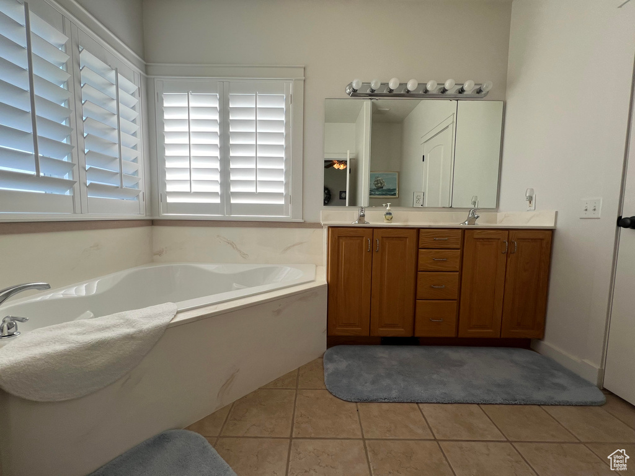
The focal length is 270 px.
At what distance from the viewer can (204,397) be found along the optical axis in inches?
48.1

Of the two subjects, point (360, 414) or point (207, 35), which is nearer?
point (360, 414)

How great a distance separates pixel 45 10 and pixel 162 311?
64.5 inches

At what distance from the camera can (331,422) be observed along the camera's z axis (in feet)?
3.97

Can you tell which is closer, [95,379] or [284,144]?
[95,379]

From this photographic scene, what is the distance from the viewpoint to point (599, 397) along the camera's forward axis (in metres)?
1.37

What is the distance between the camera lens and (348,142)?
223 cm

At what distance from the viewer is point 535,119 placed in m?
1.92

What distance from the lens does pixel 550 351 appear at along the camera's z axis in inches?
69.7

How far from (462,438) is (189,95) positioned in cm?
278

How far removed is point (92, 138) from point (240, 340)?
150 centimetres

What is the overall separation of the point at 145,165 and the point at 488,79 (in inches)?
113

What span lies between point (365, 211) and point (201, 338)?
157 centimetres

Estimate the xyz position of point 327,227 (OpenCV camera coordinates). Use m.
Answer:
(0.07, -0.07, 1.87)

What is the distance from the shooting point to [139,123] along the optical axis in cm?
210

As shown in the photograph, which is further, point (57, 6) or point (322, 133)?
point (322, 133)

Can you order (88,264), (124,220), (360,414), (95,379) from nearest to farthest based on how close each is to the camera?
(95,379) → (360,414) → (88,264) → (124,220)

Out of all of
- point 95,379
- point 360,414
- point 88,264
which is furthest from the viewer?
point 88,264

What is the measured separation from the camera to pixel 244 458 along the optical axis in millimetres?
1021

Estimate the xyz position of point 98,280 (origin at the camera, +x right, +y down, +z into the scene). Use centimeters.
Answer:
(-129, 25, 161)

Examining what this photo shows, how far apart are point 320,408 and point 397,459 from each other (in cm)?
39

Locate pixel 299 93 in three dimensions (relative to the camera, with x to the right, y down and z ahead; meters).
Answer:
(-0.14, -1.16, 2.19)

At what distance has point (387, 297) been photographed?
1846mm
